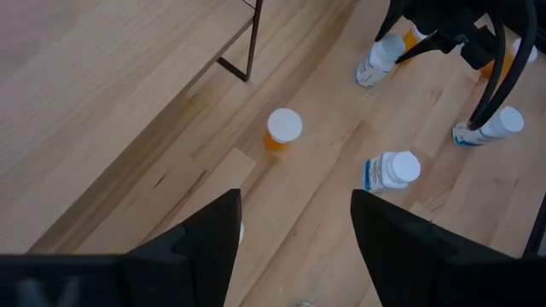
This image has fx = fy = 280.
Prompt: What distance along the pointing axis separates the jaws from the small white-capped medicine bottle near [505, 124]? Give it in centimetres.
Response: 28.9 cm.

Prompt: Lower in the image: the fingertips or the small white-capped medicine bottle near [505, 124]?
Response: The fingertips.

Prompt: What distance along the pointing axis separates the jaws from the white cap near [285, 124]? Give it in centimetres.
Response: 24.8 cm.

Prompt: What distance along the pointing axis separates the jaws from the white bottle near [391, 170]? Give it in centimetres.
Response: 22.8 cm.

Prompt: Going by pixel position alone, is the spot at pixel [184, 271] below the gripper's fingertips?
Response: Yes.

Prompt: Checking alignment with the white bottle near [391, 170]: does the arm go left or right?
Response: Right.

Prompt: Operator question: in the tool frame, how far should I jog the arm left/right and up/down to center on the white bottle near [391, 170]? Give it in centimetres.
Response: Right by 13.7 cm, down by 8.2 cm.

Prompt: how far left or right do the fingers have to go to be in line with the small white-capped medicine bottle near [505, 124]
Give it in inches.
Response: Right by 12.6 in.

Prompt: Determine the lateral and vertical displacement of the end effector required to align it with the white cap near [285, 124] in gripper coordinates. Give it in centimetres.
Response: Right by 0.2 cm, down by 2.8 cm.

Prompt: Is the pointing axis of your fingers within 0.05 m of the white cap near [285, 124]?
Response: Yes.

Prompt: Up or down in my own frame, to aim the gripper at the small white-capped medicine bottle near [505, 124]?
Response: Down.

